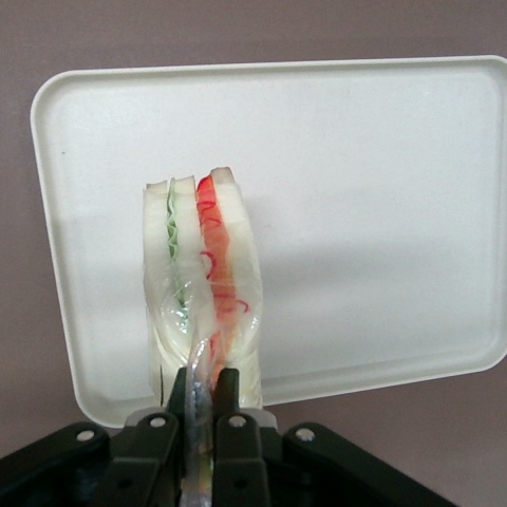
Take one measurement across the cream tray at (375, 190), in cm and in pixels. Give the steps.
Actual span: about 26.8 cm
Edges: (276, 63), (291, 400)
Span in the image = sqrt((291 - 276)^2 + (400 - 63)^2) = 337 px
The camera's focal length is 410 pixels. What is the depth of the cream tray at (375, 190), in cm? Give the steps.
Depth = focal length * actual span / span in the image = 410 * 26.8 / 337 = 32.6 cm
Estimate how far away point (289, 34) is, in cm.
30.3
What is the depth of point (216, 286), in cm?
16.7
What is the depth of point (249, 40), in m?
0.300
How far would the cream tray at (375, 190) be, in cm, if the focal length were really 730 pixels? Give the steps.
Depth = focal length * actual span / span in the image = 730 * 26.8 / 337 = 58.1 cm
